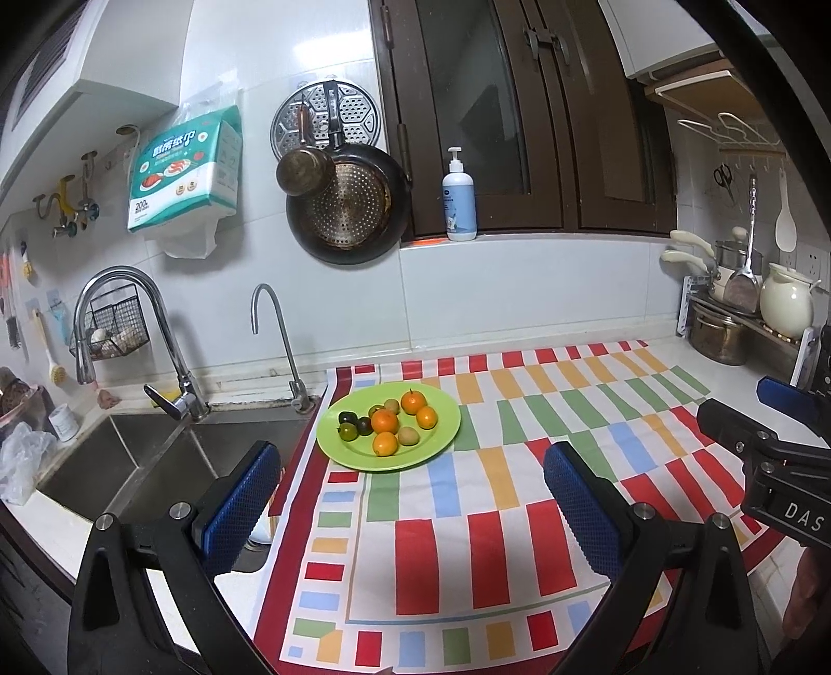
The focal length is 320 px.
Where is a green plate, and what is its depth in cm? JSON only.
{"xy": [356, 455], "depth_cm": 41.9}
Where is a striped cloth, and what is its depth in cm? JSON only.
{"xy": [448, 563], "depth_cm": 26.7}
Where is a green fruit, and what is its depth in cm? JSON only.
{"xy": [347, 432], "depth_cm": 45.6}
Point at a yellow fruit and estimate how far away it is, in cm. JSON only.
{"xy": [385, 444], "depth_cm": 41.6}
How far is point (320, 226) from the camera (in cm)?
51.4
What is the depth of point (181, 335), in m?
0.627
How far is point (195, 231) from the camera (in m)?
0.474
